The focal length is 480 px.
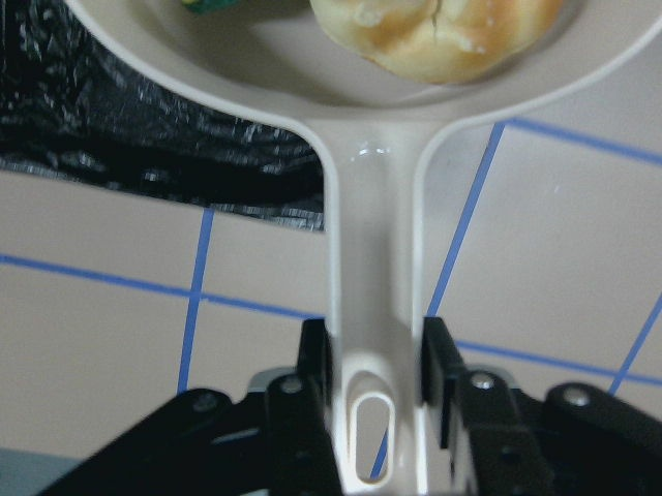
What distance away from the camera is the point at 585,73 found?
14.5 centimetres

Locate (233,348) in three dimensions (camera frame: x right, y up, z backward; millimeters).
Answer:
(-106, -105, -494)

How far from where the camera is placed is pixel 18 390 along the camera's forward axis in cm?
50.1

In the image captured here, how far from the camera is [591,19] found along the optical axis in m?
0.164

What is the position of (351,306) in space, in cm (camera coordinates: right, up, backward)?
(0.5, -1.9, -14.9)

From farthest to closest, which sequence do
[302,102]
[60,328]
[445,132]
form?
1. [60,328]
2. [302,102]
3. [445,132]

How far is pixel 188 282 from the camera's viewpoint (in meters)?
0.464

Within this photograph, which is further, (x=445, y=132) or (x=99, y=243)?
(x=99, y=243)

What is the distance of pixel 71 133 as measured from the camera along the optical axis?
1.301 ft

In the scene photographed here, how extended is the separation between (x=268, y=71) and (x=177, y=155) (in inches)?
9.78

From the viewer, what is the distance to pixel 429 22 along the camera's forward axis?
0.161 m

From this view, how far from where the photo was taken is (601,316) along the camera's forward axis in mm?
501

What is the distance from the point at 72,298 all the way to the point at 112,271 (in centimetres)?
5.1

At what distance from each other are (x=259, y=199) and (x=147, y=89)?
0.127m

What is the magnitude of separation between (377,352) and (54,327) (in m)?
0.442

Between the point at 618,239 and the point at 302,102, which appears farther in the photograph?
the point at 618,239

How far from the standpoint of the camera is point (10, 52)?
14.45 inches

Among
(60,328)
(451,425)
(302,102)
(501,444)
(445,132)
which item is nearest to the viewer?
(501,444)

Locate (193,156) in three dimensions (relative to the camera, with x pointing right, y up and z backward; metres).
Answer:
(-0.121, 0.077, -0.409)

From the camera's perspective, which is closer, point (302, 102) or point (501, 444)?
point (501, 444)

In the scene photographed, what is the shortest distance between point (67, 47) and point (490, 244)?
402mm

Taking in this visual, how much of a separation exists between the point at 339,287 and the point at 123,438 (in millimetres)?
73

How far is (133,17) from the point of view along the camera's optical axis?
0.517 ft
